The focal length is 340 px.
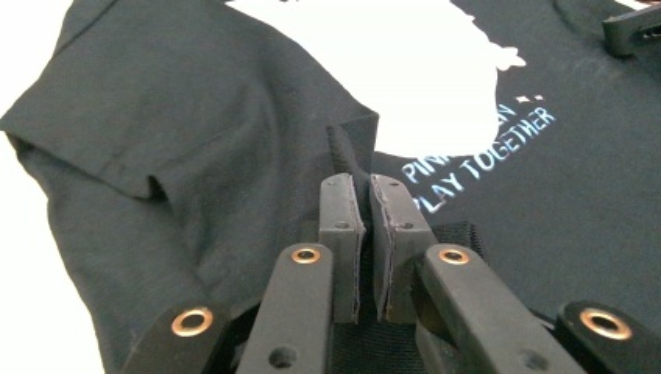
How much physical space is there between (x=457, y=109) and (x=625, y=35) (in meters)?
0.12

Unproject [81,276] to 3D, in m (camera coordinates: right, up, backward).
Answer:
(-0.095, -0.034, -0.128)

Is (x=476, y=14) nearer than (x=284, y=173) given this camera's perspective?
No

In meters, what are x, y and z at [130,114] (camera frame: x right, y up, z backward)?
(-0.107, 0.039, -0.179)

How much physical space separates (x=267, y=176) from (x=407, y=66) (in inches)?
4.50

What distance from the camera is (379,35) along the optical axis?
0.738 feet

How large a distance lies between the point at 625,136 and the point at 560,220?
7.5 centimetres

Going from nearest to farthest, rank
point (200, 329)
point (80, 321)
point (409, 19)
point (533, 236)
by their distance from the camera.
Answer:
point (200, 329), point (80, 321), point (533, 236), point (409, 19)

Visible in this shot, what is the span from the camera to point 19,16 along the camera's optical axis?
23.0 cm

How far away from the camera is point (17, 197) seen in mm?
155

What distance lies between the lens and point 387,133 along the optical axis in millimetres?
179

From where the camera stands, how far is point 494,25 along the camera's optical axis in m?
0.23

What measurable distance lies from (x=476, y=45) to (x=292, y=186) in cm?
16.0

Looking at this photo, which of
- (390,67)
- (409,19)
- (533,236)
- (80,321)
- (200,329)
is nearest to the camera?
(200,329)

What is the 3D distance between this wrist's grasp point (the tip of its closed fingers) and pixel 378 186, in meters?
0.01

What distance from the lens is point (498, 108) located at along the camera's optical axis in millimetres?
190

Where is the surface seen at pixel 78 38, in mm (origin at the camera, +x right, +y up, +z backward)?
(-157, 93, -209)

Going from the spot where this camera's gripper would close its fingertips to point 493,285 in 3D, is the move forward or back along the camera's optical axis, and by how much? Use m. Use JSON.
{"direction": "back", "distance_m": 0.052}

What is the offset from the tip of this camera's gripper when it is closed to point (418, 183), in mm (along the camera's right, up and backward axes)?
(32, 9, -48)

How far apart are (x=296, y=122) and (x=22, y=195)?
13.3 centimetres

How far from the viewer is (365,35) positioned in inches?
8.85

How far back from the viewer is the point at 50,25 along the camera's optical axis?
226 mm

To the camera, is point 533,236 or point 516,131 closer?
point 533,236

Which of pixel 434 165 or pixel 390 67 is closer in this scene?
pixel 434 165

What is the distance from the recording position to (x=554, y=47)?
0.22 meters

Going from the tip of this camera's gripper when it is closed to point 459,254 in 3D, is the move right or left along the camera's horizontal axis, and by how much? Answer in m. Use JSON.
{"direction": "right", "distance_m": 0.018}
